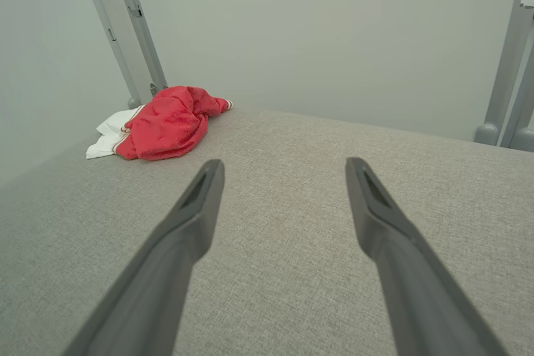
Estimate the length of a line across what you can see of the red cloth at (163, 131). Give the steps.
True size ≈ 14.0 cm
Edge pixels: (136, 158), (205, 91)
Apparent size = √((205 - 136)² + (158 - 91)²) = 96 px
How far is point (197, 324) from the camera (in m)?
0.216
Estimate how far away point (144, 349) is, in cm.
5.4
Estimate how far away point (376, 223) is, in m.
0.080
